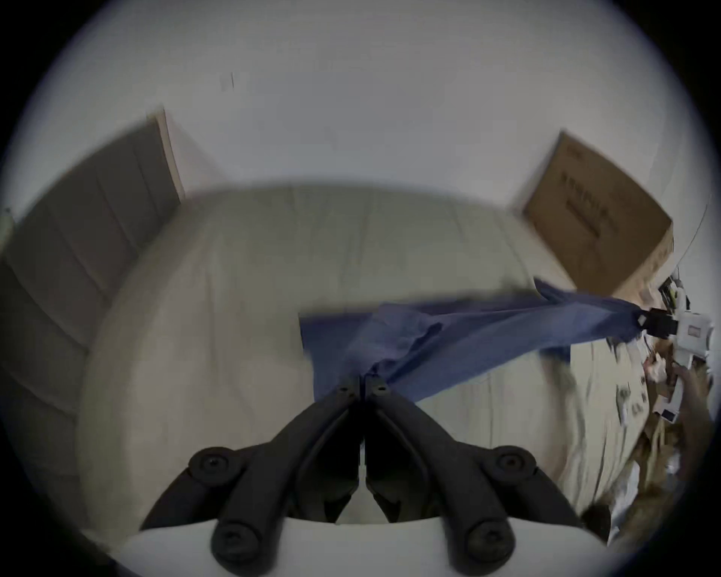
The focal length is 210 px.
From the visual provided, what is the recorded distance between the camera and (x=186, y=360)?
24.9cm

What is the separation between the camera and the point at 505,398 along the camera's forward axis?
0.896 ft

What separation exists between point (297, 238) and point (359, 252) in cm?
14.1

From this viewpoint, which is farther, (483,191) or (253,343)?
(483,191)

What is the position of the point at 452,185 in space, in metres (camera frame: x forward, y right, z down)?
(0.720, 0.355, -0.404)

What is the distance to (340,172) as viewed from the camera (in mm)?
666

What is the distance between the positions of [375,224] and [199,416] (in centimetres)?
52.4

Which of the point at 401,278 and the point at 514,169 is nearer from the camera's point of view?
the point at 401,278

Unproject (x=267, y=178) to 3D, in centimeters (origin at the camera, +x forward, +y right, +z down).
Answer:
(64.2, -33.0, -39.2)

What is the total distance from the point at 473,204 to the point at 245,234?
76.5 cm

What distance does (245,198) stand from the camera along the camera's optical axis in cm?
54.7

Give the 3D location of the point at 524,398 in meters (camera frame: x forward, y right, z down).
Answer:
(0.272, 0.288, 0.193)

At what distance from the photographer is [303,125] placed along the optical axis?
517 millimetres

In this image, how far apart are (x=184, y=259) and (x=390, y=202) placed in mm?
569

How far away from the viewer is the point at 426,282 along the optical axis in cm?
40.9

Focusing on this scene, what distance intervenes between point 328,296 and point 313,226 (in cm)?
20.7

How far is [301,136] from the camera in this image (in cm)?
54.4

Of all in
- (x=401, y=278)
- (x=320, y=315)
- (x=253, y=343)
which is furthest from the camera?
(x=401, y=278)

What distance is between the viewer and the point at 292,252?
16.47 inches

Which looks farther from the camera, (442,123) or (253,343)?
(442,123)

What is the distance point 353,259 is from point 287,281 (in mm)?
136

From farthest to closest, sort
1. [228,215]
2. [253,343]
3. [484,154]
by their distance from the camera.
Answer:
[484,154], [228,215], [253,343]

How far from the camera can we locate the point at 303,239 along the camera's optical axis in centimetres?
44.8
